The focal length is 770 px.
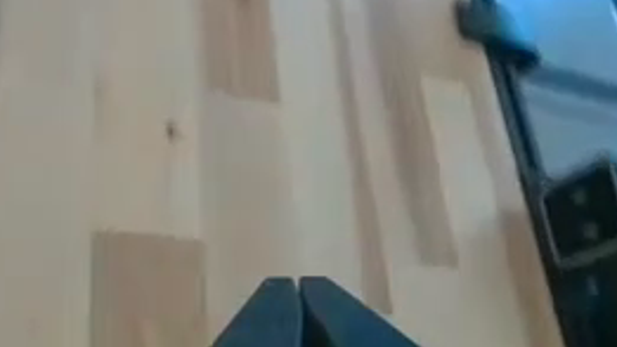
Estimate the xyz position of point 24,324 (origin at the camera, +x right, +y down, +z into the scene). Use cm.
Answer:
(-9.9, 5.3, 25.7)

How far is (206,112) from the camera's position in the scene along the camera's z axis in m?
0.339

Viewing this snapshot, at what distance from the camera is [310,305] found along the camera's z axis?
9.4 centimetres

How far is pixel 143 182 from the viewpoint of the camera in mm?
306

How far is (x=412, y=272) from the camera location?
13.97 inches

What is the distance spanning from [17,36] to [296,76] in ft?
0.436

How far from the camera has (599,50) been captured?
2.134 metres

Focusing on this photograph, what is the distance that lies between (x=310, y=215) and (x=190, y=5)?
11.7 centimetres

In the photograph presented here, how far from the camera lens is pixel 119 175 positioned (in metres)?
0.302

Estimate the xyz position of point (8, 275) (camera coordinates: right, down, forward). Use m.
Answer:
(-0.106, 0.036, 0.262)

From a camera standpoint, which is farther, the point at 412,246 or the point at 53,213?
the point at 412,246

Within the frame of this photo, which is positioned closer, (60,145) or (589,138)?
(60,145)

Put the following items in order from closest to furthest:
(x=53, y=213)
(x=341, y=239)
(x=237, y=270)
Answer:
(x=53, y=213), (x=237, y=270), (x=341, y=239)

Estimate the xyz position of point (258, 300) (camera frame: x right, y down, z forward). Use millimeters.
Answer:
(-6, 16, 96)

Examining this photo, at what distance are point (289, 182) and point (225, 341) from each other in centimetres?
26.2

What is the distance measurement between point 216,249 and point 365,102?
124 mm

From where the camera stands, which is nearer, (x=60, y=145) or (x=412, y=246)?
(x=60, y=145)

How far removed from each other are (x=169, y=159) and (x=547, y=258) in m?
0.200

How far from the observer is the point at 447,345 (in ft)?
1.135

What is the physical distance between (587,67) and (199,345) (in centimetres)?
197.3

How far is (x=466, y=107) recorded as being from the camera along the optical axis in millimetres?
428

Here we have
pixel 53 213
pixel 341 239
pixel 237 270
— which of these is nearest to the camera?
pixel 53 213

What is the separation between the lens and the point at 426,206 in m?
0.379
